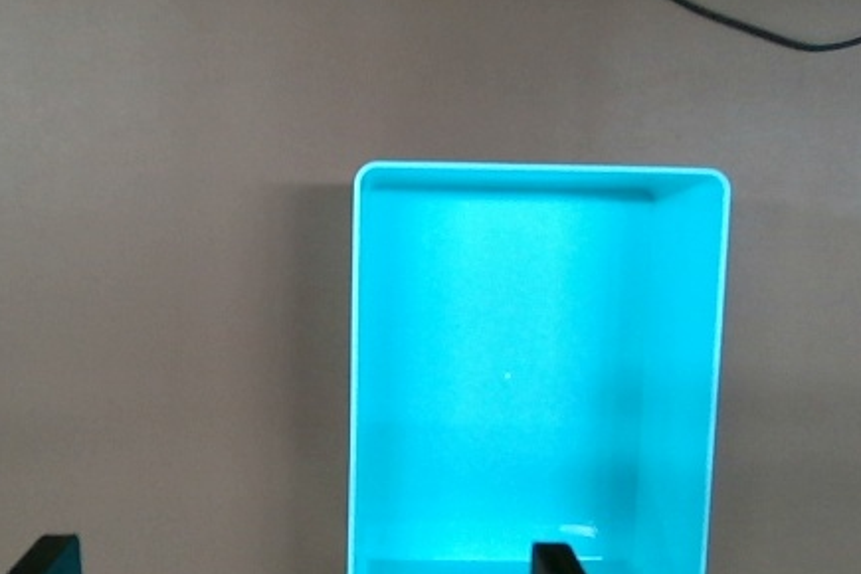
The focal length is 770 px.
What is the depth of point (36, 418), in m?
0.597
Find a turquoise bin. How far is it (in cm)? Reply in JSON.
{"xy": [541, 303], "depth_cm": 59.2}
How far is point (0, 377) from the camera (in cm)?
59.4
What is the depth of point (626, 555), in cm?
60.9
